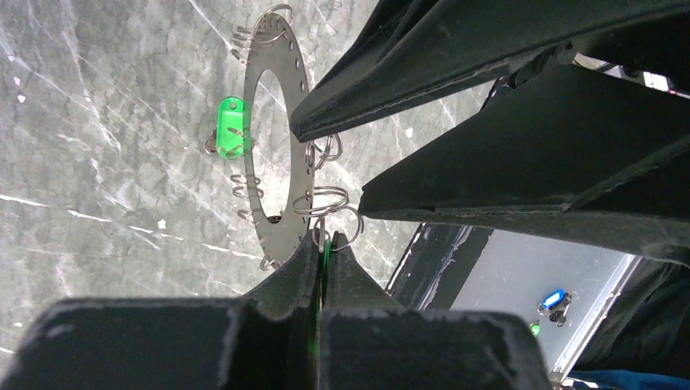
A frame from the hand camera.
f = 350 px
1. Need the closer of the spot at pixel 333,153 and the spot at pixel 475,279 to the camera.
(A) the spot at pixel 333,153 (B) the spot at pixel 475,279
A
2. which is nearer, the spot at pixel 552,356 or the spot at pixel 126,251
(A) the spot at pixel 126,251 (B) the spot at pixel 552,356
A
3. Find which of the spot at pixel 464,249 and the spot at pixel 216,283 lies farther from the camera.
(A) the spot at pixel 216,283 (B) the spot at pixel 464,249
B
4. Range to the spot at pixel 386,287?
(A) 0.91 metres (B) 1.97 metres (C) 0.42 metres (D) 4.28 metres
C
